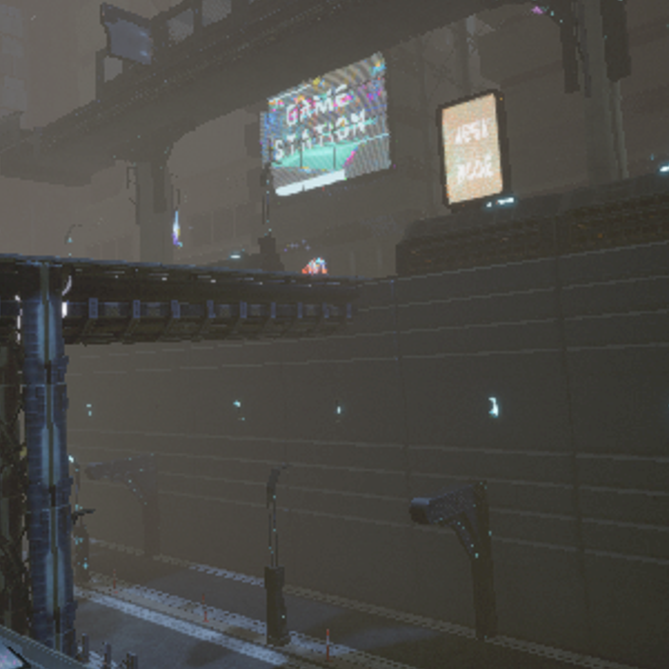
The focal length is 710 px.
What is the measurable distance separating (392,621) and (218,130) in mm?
40553

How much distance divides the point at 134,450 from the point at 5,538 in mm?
18822

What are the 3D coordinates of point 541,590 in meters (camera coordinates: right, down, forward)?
(6.37, 7.93, 22.99)

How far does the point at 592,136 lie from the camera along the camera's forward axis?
24.3 meters

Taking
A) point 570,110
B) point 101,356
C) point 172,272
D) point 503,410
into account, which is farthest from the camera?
point 101,356

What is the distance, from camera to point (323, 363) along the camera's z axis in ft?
92.5

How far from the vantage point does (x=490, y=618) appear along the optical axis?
23584 millimetres

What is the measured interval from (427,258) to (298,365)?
23.4 ft

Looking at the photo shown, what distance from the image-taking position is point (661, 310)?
20.4 meters

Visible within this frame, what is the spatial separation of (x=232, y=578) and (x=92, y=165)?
30.2 meters

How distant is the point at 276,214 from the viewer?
44.5 m

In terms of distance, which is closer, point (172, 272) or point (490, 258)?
point (172, 272)

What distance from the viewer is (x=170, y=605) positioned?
2789 centimetres

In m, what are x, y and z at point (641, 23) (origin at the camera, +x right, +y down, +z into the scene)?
(13.50, -13.85, 31.78)

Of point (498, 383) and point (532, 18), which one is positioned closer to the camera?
point (498, 383)

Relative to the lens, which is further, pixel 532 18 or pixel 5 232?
pixel 5 232

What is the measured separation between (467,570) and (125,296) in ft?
47.8

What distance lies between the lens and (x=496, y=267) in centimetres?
2339

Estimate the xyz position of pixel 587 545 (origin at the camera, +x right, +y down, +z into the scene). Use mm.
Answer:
(7429, 6208, 21833)

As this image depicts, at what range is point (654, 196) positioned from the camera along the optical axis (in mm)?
20841

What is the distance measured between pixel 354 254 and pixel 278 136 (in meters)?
9.61

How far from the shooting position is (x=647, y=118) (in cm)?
3054

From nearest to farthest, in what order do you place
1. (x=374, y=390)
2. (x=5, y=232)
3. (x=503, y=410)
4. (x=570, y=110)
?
(x=503, y=410)
(x=374, y=390)
(x=570, y=110)
(x=5, y=232)
